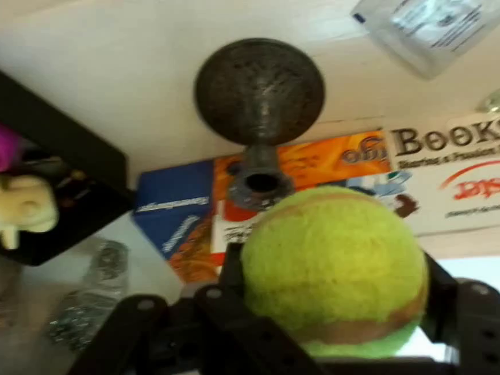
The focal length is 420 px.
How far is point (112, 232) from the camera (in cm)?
45.8
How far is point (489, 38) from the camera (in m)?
0.264
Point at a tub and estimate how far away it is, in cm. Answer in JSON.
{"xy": [42, 124], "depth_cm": 29.0}
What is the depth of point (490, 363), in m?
0.086
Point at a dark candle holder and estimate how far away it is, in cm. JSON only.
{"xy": [262, 103], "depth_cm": 28.2}
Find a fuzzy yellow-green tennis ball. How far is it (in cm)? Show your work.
Pixel: (335, 264)
Edges: (242, 270), (428, 272)
Span in the image = √((428 − 242)² + (272 − 270)²) = 186 px
Real span ≈ 5.9 cm
Distance = focal length × real span / span in the image = 420 × 5.9 / 186 = 13.3 cm
